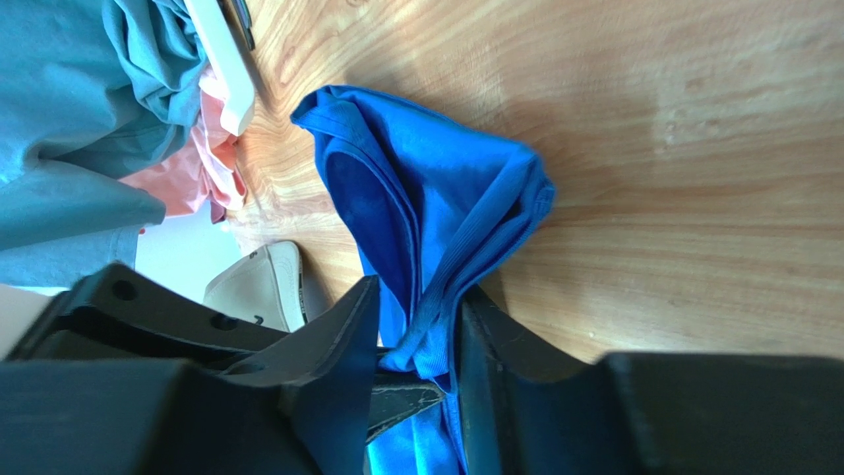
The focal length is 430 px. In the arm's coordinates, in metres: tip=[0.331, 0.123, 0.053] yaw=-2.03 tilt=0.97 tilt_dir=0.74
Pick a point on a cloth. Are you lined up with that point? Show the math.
Cloth: pixel (440, 189)
Spot straight below the gripper: (497, 245)
Offset right in the image ≈ -0.014 m
Offset up in the image ≈ 0.026 m
Image right, in the arm's axes = (cos(yaw), sin(yaw)) = (cos(-2.03), sin(-2.03)) = (-0.443, -0.896)
Image up, in the arm's axes = (-sin(yaw), cos(yaw)) = (0.896, -0.443)
Move = offset right × image right + offset up × image up = -0.014 × (-0.443, -0.896) + 0.026 × (0.896, -0.443) = (0.029, 0.001) m
Target = tip + move = (0.331, 0.123) + (0.029, 0.001) = (0.360, 0.124) m
Distance to move = √(0.029² + 0.001²) = 0.029 m
Lined up (within 0.02 m)? 0.029 ≥ 0.02, so no
